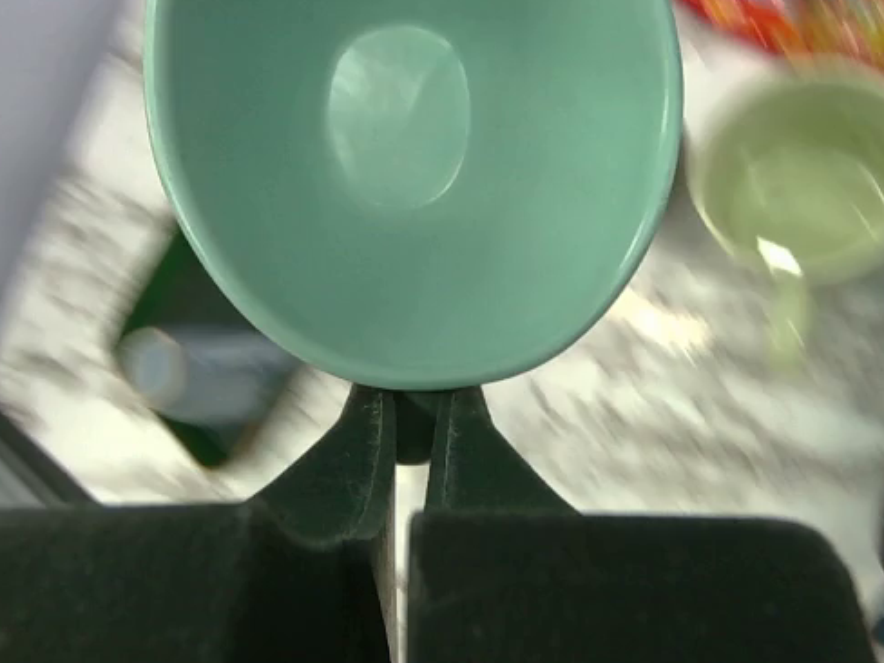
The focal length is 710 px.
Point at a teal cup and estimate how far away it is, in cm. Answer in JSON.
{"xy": [412, 58], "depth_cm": 15.3}
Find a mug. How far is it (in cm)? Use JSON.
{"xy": [810, 174], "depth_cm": 36.0}
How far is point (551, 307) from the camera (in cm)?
12.5
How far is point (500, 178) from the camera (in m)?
0.150
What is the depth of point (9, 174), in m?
0.667
